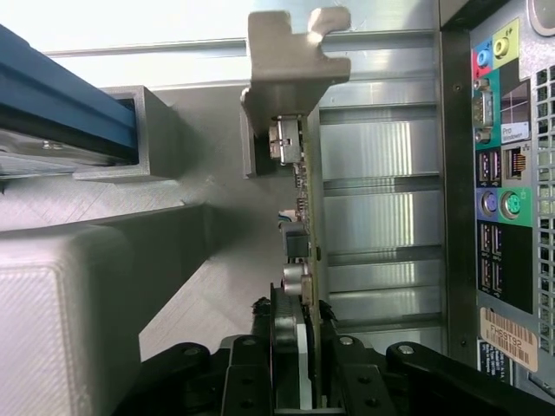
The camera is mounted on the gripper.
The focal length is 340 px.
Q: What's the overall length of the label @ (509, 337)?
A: 3.2 centimeters.
